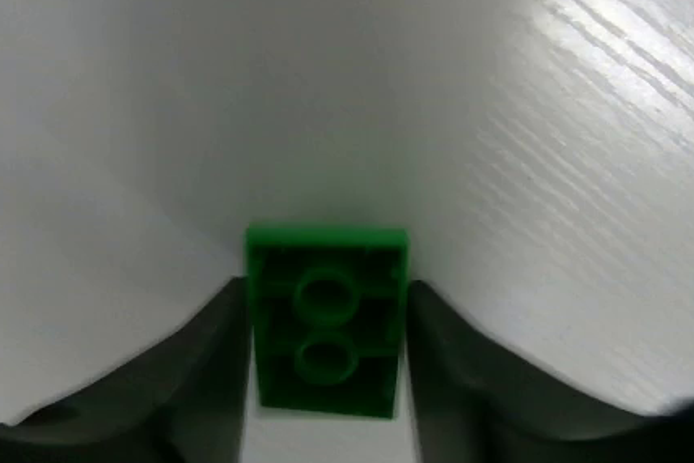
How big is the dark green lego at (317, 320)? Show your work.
True span: about 3.2 cm
Edges: (251, 319), (403, 323)
Apparent span = sqrt((403 - 251)^2 + (323 - 319)^2) = 152 px
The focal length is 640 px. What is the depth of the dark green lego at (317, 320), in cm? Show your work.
Distance from the camera = focal length * true span / apparent span = 640 * 3.2 / 152 = 13.5 cm
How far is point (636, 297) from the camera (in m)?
0.146
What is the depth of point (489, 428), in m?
0.079
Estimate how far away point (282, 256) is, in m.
0.133
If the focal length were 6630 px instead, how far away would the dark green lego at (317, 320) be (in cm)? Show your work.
Distance from the camera = focal length * true span / apparent span = 6630 * 3.2 / 152 = 139.6 cm
